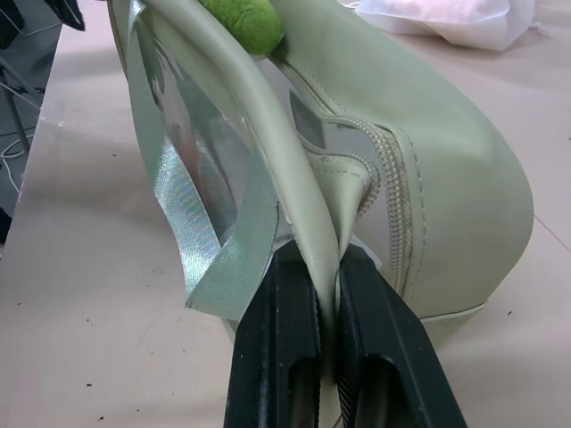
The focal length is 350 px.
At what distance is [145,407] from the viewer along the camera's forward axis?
0.579 feet

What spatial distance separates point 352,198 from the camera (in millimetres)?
87

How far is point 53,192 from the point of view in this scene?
0.914 ft

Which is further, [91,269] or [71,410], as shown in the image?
[91,269]

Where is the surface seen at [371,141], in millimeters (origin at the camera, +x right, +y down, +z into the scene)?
(24, -19, 93)

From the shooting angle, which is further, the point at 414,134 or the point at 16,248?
the point at 16,248

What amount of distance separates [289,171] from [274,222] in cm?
1.7

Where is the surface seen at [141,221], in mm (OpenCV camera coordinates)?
(-102, 5, 256)

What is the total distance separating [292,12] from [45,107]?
343mm

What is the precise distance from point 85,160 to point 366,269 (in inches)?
12.00

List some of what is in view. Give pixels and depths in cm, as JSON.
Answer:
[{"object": "pouch fabric", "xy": [445, 178], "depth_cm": 9.2}]

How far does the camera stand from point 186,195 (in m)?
0.190

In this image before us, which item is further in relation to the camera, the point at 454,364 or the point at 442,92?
the point at 454,364

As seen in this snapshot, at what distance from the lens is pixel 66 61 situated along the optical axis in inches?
16.60

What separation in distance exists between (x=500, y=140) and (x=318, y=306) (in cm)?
7.1

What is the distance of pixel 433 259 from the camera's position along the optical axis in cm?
9.8

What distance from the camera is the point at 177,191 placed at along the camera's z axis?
0.194 metres

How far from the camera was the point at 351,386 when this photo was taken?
0.063 m
